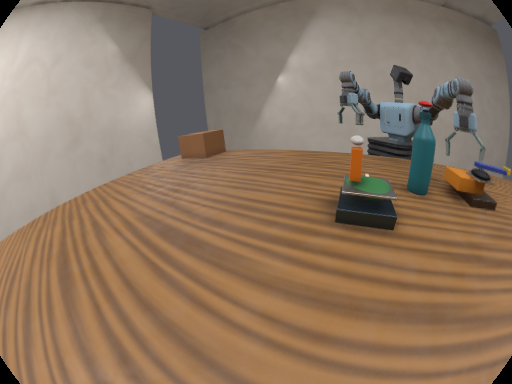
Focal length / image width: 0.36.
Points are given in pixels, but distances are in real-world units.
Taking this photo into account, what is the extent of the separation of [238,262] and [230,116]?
322.5cm

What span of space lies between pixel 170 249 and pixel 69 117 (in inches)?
84.88

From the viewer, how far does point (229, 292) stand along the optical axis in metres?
0.187

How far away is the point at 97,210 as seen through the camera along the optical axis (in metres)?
0.433

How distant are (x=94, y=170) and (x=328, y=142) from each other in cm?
306.7

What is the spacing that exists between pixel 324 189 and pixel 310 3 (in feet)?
10.311

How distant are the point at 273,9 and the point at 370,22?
152.0cm

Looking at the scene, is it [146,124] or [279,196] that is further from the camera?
[146,124]

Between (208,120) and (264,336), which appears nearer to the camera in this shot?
(264,336)

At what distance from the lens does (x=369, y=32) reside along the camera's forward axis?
4.857 feet

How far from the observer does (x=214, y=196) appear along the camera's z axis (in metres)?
0.455

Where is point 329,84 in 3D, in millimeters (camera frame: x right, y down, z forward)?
(1031, -1508, 2122)

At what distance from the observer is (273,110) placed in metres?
2.680

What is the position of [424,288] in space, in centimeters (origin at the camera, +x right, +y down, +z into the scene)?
(20.3, 11.6, 13.1)

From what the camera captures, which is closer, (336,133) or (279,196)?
(279,196)

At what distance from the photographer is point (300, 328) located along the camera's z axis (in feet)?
0.448

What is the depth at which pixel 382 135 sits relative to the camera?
80.11 inches

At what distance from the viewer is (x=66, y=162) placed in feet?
3.759

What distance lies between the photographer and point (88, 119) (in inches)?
50.63

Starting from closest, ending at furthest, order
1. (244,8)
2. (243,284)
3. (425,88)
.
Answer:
(243,284), (425,88), (244,8)

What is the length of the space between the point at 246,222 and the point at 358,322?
0.244m

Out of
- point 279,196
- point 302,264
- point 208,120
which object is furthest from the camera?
point 208,120

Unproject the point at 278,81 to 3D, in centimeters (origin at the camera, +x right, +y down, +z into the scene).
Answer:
(34.5, -169.4, 244.4)
